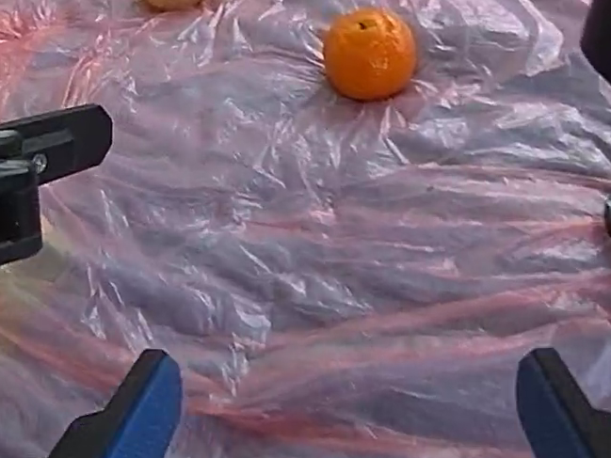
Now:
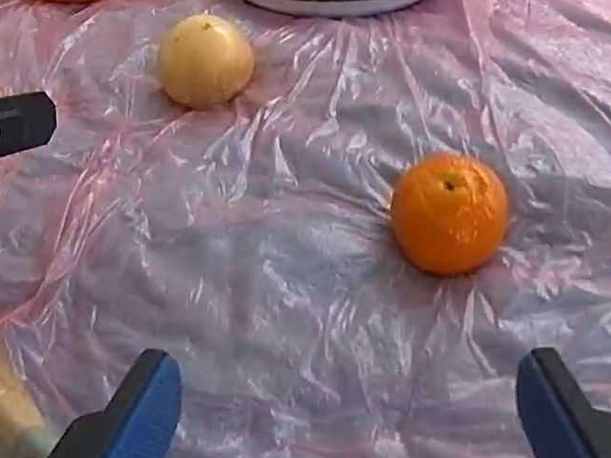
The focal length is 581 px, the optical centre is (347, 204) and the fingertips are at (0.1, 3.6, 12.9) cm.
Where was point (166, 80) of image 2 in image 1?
out of view
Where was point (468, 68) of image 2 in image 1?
out of view
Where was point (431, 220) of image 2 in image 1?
[351, 54]
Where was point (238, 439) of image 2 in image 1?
[205, 220]
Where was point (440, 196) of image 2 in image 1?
[356, 34]
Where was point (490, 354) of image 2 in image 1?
[402, 148]
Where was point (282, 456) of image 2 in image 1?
[240, 228]
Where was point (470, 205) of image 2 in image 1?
[379, 39]
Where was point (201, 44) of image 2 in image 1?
out of view
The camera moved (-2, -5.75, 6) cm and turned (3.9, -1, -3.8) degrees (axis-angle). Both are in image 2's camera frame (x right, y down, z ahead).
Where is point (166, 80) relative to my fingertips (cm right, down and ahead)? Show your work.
In image 1: out of view, so can't triangulate
Depth by eye ≈ 29.3 cm
Right of the camera ≈ -9.6 cm
Down from the camera ≈ -6.6 cm
From the fingertips = (right, down, depth) − fingertips = (-9.6, -6.6, 29.3) − (0.1, 3.6, 12.9) = (-9.7, -10.2, 16.4) cm
Between the fingers? no
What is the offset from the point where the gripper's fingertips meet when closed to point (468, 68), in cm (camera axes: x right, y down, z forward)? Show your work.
In image 1: out of view, so can't triangulate
Depth by eye ≈ 29.7 cm
Right of the camera ≈ 6.4 cm
Down from the camera ≈ -7.2 cm
From the fingertips = (right, down, depth) − fingertips = (6.4, -7.2, 29.7) − (0.1, 3.6, 12.9) = (6.3, -10.8, 16.8) cm
Between the fingers? no
